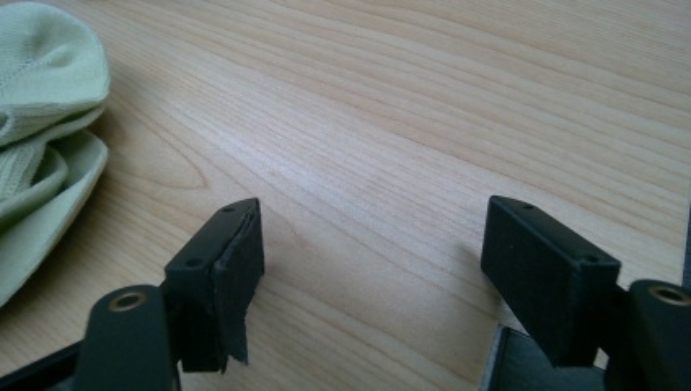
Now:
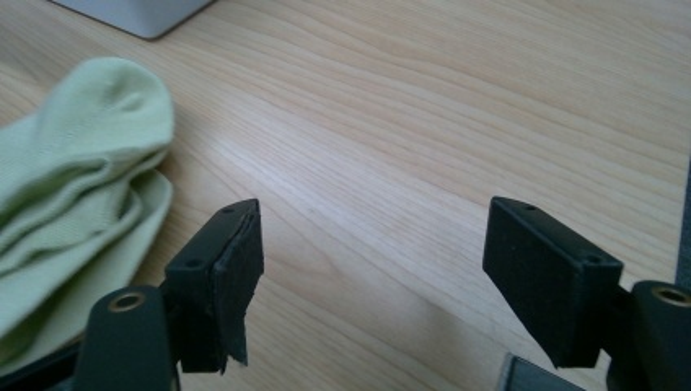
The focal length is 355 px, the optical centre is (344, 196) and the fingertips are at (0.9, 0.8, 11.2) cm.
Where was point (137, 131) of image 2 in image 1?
[66, 89]
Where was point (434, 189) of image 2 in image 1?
[412, 145]
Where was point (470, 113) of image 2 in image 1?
[453, 61]
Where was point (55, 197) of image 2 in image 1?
out of view
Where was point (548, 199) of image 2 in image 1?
[541, 151]
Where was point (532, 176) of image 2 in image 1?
[523, 127]
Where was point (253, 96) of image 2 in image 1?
[209, 53]
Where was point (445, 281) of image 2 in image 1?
[425, 245]
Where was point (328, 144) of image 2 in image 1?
[293, 100]
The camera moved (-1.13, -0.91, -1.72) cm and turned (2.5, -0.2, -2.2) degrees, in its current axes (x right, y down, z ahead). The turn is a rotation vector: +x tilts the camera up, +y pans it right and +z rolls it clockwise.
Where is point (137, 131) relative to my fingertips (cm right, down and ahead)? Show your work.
Match in image 1: (66, 89)
Lens distortion: small
Corrected for the turn = (66, 89) rotated by (-2.5, 0.2, 2.2) degrees = (75, 96)
Disparity in x = 75 - 137 = -62 px
Pixels from centre = 75 - 344 = -269 px
Depth = (focal length · move right - pixels from centre · move ahead) / disparity = (355 · (-1.13) - (-269) · (-1.72)) / (-62) = (-401.15 - 462.68) / (-62) = -863.83 / (-62) = 13.9 cm
Right of the camera = (x - centre x) · depth / focal length = (137 - 344) · 13.9 / 355 = -8.1 cm
Down from the camera = (y - centre y) · depth / focal length = (131 - 196) · 13.9 / 355 = -2.5 cm
From the fingertips = (right, down, depth) - fingertips = (-8.1, -2.5, 13.9) - (0.9, 0.8, 11.2) = (-9.0, -3.3, 2.7) cm
Is that point where the fingertips would close? no
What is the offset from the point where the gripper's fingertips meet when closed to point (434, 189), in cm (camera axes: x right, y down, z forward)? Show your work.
Match in image 1: (412, 145)
Lens distortion: small
Corrected for the turn = (412, 145) rotated by (-2.5, 0.2, 2.2) degrees = (415, 163)
Disparity in y = 163 - 189 = -26 px
Pixels from centre = 163 - 196 = -33 px
Depth = (focal length · move down - pixels from centre · move ahead) / disparity = (355 · (-0.91) - (-33) · (-1.72)) / (-26) = (-323.05 - 56.76) / (-26) = -379.81 / (-26) = 14.6 cm
Right of the camera = (x - centre x) · depth / focal length = (434 - 344) · 14.6 / 355 = 3.7 cm
Down from the camera = (y - centre y) · depth / focal length = (189 - 196) · 14.6 / 355 = -0.3 cm
From the fingertips = (right, down, depth) - fingertips = (3.7, -0.3, 14.6) - (0.9, 0.8, 11.2) = (2.8, -1.1, 3.4) cm
Is that point where the fingertips would close? no
